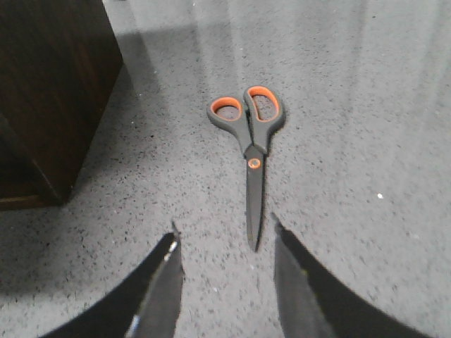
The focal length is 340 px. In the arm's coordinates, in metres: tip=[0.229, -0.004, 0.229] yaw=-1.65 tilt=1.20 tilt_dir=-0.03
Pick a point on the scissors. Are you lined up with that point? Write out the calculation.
Scissors: at (252, 129)
Where the gripper would land if it went straight down: below the image
Error right in the image ≈ 0.014 m
Error up in the image ≈ 0.203 m
Image right, in the arm's axes = (cos(yaw), sin(yaw)) = (cos(-1.65), sin(-1.65)) = (-0.079, -0.997)
Image up, in the arm's axes = (-sin(yaw), cos(yaw)) = (0.997, -0.079)
Move = error right * image right + error up * image up = 0.014 * (-0.079, -0.997) + 0.203 * (0.997, -0.079) = (0.201, -0.030) m
Goal = tip + move = (0.229, -0.004) + (0.201, -0.030) = (0.430, -0.034) m
Length of the move = sqrt(0.201^2 + (-0.030)^2) = 0.203 m
Lined up (within 0.02 m)? 0.203 >= 0.02, so no
